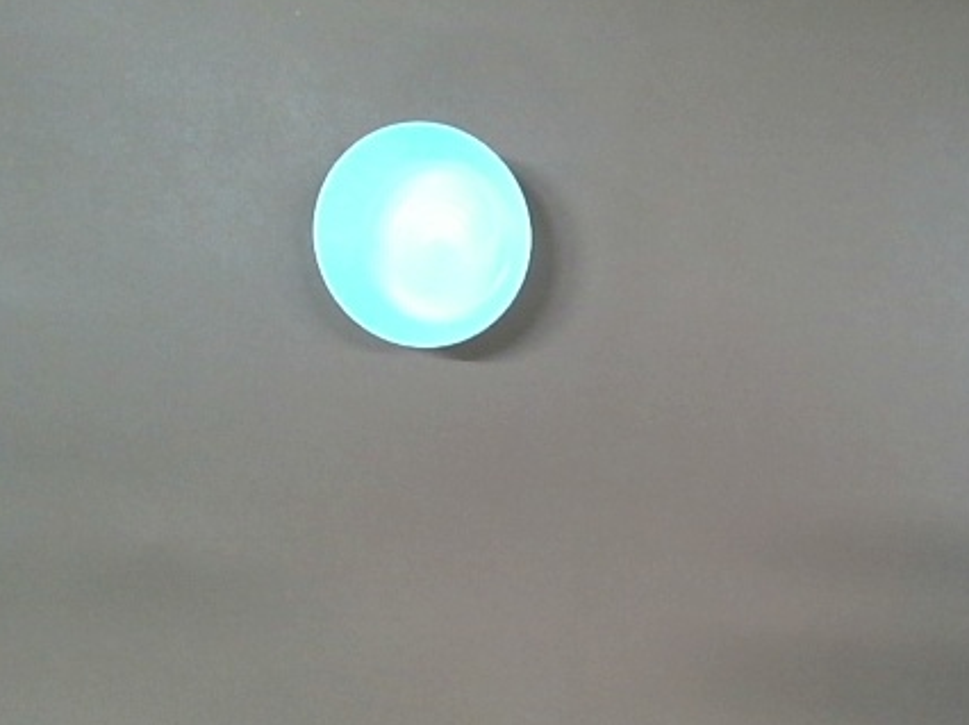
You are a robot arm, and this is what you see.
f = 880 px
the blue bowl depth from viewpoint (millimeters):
519
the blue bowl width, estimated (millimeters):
122
